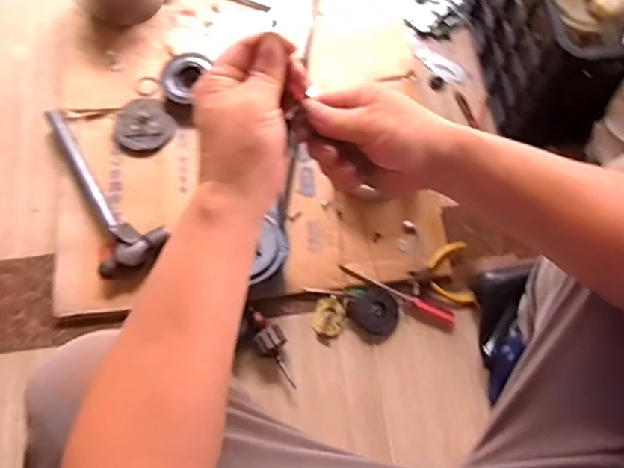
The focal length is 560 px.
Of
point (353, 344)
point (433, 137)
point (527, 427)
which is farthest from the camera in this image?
point (353, 344)

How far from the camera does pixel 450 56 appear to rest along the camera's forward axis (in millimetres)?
1051

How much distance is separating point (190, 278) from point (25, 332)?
0.655 metres

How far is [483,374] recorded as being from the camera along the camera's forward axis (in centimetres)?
85.7

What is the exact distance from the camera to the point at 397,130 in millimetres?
407

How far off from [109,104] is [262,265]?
43.4 centimetres

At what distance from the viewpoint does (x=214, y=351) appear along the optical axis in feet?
1.196

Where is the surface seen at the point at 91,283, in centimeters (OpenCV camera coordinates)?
(-34.4, 7.7, 88.5)

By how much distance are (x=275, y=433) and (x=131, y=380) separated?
0.544 ft

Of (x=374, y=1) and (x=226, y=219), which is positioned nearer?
(x=226, y=219)

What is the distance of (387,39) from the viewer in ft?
3.467

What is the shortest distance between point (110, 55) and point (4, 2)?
316 millimetres

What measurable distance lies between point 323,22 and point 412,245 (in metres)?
0.472

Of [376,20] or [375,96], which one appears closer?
[375,96]

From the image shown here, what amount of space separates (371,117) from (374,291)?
51.1cm

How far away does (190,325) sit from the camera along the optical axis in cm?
35.2

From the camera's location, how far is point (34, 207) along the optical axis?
37.45 inches

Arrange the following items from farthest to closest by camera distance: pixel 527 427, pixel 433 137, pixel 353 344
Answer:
pixel 353 344, pixel 527 427, pixel 433 137

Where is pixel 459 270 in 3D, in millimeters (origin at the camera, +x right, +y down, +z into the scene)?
(243, 59, 912)

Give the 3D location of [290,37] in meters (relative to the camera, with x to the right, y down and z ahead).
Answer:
(-0.041, -0.372, 1.046)

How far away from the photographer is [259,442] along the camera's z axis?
17.45 inches

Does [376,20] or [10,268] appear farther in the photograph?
[376,20]

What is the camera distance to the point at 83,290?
88.3 cm
